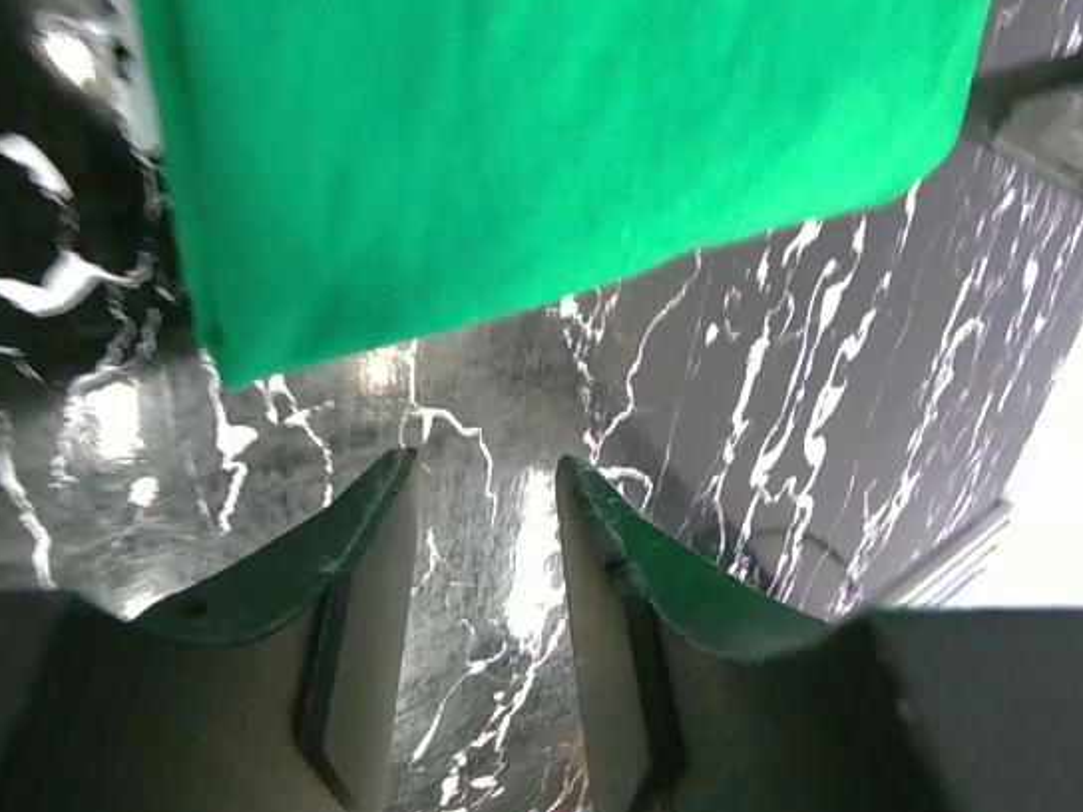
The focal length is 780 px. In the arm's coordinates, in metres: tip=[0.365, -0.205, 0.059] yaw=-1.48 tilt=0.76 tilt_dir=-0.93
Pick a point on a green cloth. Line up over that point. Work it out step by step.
Green cloth: at (450, 106)
Spot straight below the gripper: (357, 374)
Error right in the image ≈ 0.007 m
Error up in the image ≈ 0.065 m
Image right, in the arm's axes = (cos(yaw), sin(yaw)) = (cos(-1.48), sin(-1.48)) = (0.091, -0.996)
Image up, in the arm's axes = (-sin(yaw), cos(yaw)) = (0.996, 0.091)
Move = error right × image right + error up × image up = 0.007 × (0.091, -0.996) + 0.065 × (0.996, 0.091) = (0.065, -0.001) m
Target = tip + move = (0.365, -0.205) + (0.065, -0.001) = (0.430, -0.206) m
Length of the move = √(0.065² + (-0.001)²) = 0.065 m
Lined up to begin with (within 0.02 m)? 0.065 ≥ 0.02, so no
